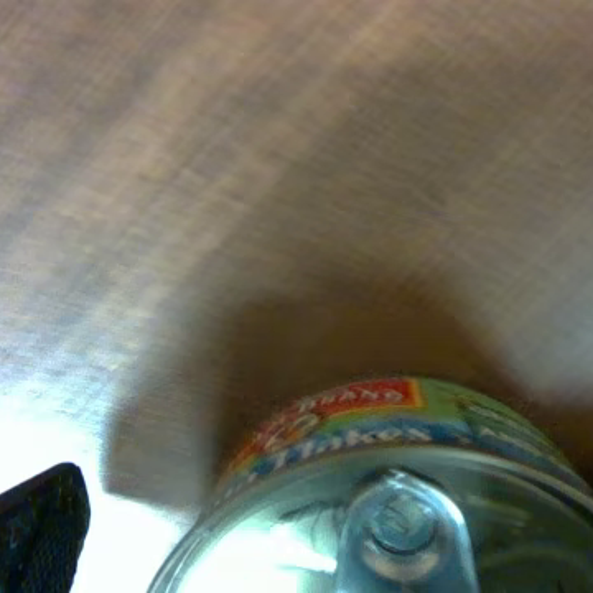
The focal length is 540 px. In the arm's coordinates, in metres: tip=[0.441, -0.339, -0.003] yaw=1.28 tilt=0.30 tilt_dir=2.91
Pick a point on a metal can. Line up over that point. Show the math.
Metal can: pixel (399, 488)
Spot straight below the gripper: (343, 491)
Gap right in the image: about 0.008 m
Gap up in the image: about 0.013 m
Image right, in the arm's axes = (cos(yaw), sin(yaw)) = (cos(1.28), sin(1.28)) = (0.287, 0.958)
Image up, in the arm's axes = (-sin(yaw), cos(yaw)) = (-0.958, 0.287)
Move = gap right * image right + gap up * image up = 0.008 * (0.287, 0.958) + 0.013 * (-0.958, 0.287) = (-0.010, 0.011) m
New position = tip + move = (0.441, -0.339) + (-0.010, 0.011) = (0.431, -0.328) m
Length of the move = sqrt((-0.010)^2 + 0.011^2) = 0.015 m
Lined up before moving (within 0.02 m)? 0.015 < 0.02, so yes
